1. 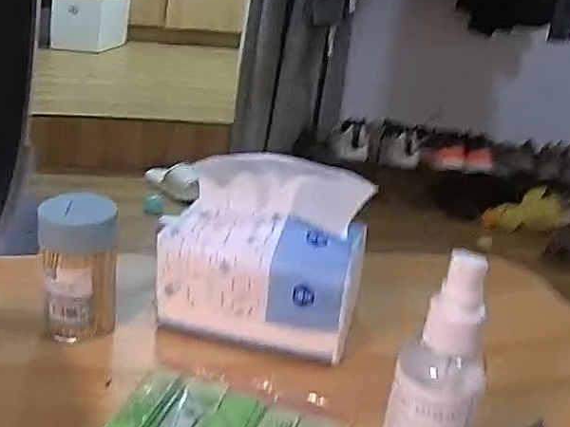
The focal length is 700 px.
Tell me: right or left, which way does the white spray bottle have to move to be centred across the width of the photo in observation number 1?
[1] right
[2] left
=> 2
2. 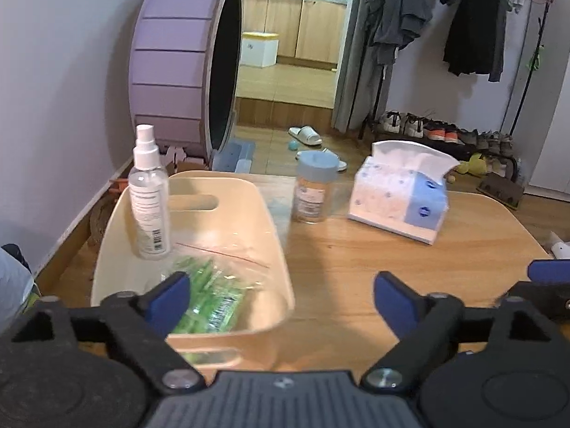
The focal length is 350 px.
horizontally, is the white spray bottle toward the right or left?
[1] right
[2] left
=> 2
